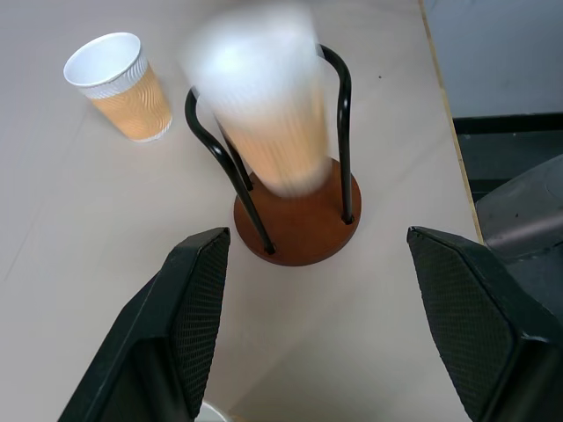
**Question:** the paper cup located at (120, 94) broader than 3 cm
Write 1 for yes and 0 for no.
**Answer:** 1

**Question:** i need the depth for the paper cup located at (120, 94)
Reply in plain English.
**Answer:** Along the camera's viewing axis, the paper cup located at (120, 94) is 30.8 cm out.

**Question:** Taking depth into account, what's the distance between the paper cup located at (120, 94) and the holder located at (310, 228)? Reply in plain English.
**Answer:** The paper cup located at (120, 94) and the holder located at (310, 228) sit about 20.8 cm from each other.

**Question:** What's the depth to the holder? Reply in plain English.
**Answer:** Relative to the camera, the holder sits at a depth of 27.2 cm.

